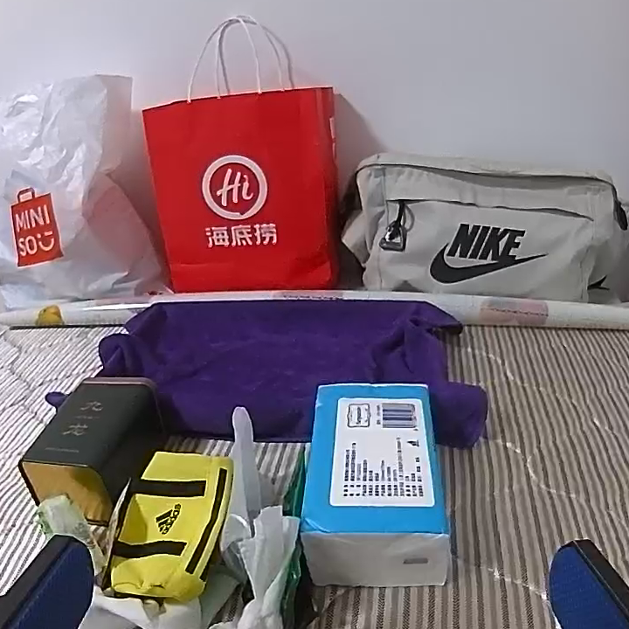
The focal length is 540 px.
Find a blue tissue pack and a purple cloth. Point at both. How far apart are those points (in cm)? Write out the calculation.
Blue tissue pack: pixel (371, 508), depth ≈ 31.8 cm
Purple cloth: pixel (211, 357), depth ≈ 58.5 cm
Gap across the image ≈ 18.3 cm
Depth gap = 58.5 − 31.8 = 26.7 cm
Total distance = √(gap across the image² + depth gap²) = √(18.3² + 26.7²) = 32.4 cm
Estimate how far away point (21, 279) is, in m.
0.676
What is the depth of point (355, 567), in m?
0.321
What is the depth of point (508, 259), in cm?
60.6
